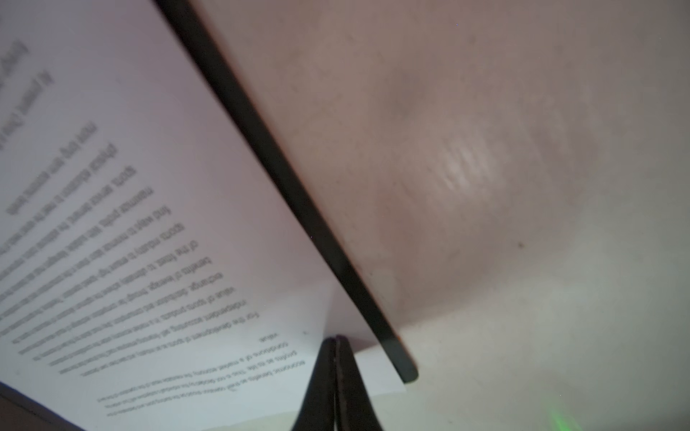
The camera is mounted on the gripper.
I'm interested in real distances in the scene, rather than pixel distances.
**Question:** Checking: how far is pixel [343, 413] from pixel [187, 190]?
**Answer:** Roughly 7.2 cm.

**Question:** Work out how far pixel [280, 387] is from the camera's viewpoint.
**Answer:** Roughly 11.6 cm.

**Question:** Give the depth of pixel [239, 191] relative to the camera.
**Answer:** Roughly 7.0 cm.

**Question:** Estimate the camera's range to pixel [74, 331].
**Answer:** Roughly 11.6 cm.

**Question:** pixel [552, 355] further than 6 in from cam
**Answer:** No.

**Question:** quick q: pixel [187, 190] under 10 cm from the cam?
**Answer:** Yes.

